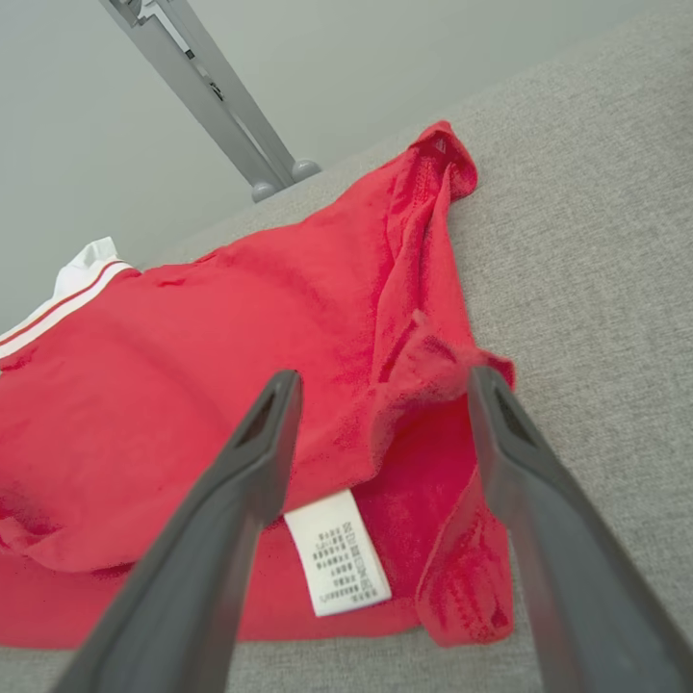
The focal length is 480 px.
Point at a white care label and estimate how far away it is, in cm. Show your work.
Location: (335, 551)
Edges: (319, 501), (355, 608)
Apparent size = sqrt((355 - 319)**2 + (608 - 501)**2) = 113 px
Physical size ~ 3.3 cm
Depth = focal length * physical size / apparent size = 480 * 3.3 / 113 = 14.0 cm
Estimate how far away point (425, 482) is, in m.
0.155
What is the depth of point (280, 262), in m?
0.258
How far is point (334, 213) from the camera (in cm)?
25.7
